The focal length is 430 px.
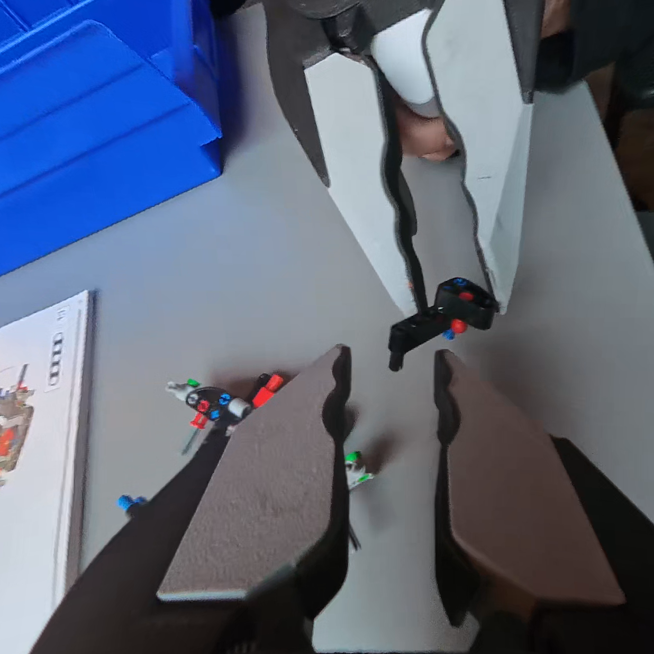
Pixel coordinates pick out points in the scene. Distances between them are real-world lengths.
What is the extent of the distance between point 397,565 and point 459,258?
0.151 metres

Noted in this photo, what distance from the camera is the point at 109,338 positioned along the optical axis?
29.9 centimetres

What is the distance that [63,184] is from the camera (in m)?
0.321

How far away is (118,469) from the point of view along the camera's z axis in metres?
0.244

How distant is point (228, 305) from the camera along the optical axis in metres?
0.270

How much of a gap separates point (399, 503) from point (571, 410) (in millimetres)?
83

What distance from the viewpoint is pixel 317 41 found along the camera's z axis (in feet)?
0.553

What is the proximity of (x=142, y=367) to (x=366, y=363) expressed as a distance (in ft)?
0.467

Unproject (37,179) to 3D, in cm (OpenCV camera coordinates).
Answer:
(-17.3, -8.5, 31.5)

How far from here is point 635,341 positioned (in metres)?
0.163

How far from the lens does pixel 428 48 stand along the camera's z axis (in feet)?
0.489

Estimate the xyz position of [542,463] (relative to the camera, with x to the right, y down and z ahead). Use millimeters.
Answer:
(44, 28, 78)

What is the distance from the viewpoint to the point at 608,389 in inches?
6.22

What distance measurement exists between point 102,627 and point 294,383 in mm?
65

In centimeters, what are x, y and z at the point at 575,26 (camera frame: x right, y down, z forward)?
(12.7, -14.7, 22.1)

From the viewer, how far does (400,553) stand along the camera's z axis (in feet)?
0.528
